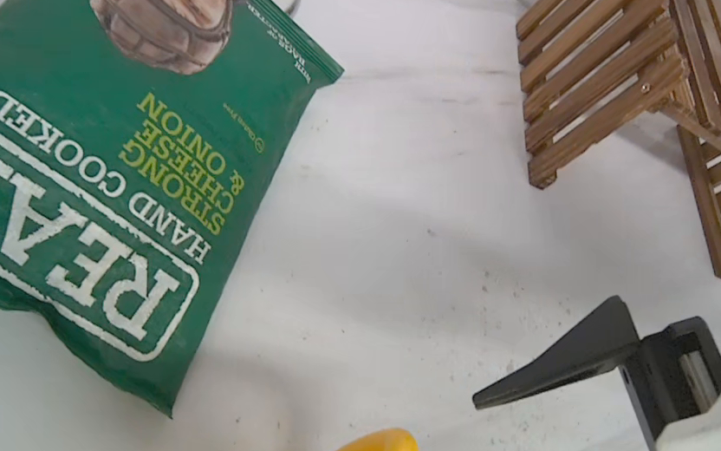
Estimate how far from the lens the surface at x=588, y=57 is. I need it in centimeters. 50.6 cm
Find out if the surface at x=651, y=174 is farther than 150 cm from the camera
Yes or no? No
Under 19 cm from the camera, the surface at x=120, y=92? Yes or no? No
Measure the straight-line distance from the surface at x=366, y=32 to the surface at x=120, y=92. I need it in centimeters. 25.1 cm
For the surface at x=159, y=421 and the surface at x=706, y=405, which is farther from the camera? The surface at x=159, y=421
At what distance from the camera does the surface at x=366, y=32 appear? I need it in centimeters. 49.0 cm
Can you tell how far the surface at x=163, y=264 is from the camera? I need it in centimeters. 30.5 cm
